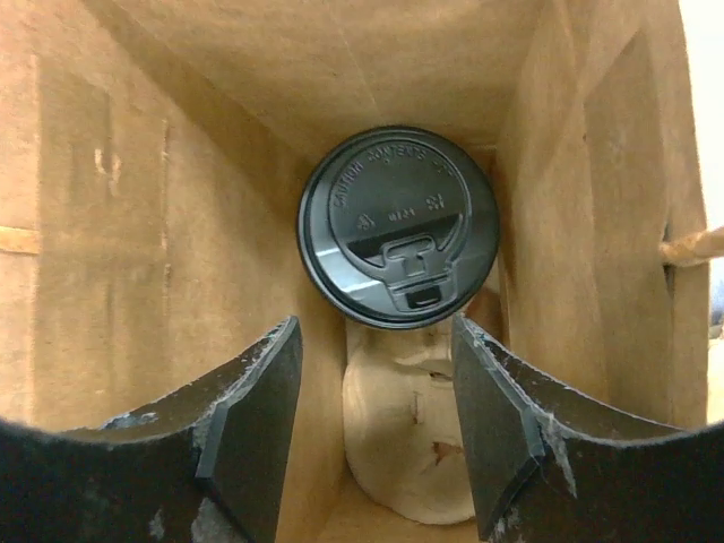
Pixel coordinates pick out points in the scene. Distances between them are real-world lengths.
| the point at (235, 428) / the point at (145, 205) distance | 10 cm |
| sensor-to-point at (235, 428) distance | 8 cm |
| the point at (145, 205) depth value | 16 cm |
| depth to the point at (405, 381) | 34 cm |
| relative depth the point at (174, 267) wrt the point at (536, 480) | 10 cm |
| viewer distance to the point at (385, 365) | 35 cm |
| Euclidean the point at (482, 408)–the point at (174, 267) | 12 cm |
